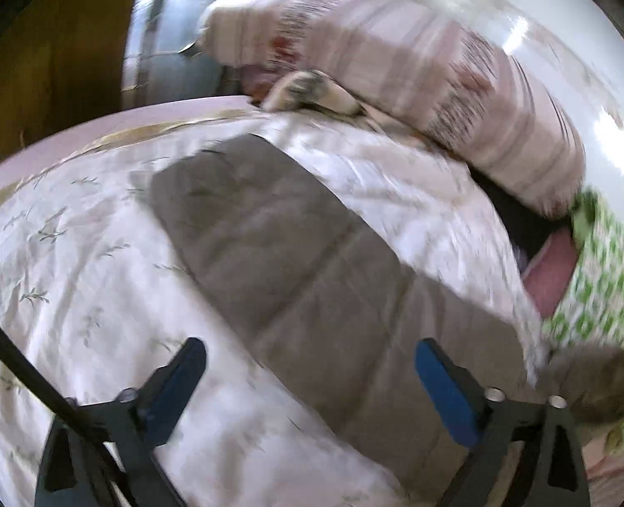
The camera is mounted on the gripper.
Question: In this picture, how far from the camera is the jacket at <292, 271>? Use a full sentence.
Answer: From the viewpoint of this photo, the jacket at <292, 271> is 17.2 cm away.

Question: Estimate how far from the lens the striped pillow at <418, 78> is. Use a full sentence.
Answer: Measured from the camera, the striped pillow at <418, 78> is 28.5 cm away.

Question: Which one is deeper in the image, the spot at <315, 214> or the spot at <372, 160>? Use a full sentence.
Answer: Comparing the spot at <372, 160> with the spot at <315, 214>, the object at greater depth is the spot at <372, 160>.

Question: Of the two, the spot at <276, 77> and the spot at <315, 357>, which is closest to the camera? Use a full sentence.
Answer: The spot at <276, 77> and the spot at <315, 357> differ in depth, and the closer of them is the spot at <315, 357>.

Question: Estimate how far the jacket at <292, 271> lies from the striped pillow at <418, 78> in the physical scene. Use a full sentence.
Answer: The Euclidean distance from the striped pillow at <418, 78> to the jacket at <292, 271> measures 33.2 cm.

